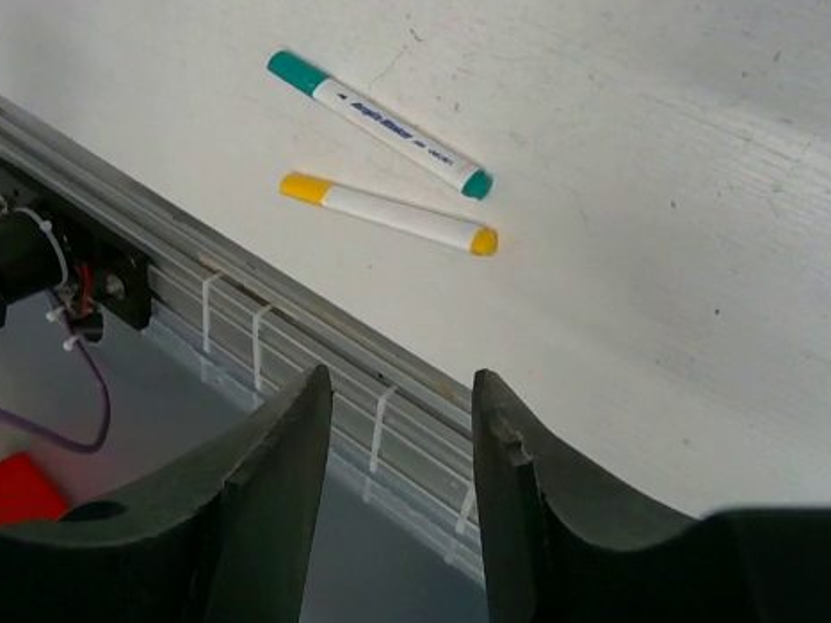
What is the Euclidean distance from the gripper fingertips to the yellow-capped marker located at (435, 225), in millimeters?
170 mm in a straight line.
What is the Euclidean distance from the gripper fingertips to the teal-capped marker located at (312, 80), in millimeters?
210 mm in a straight line.
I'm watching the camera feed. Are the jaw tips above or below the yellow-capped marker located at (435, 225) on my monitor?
In the picture, the jaw tips are below the yellow-capped marker located at (435, 225).
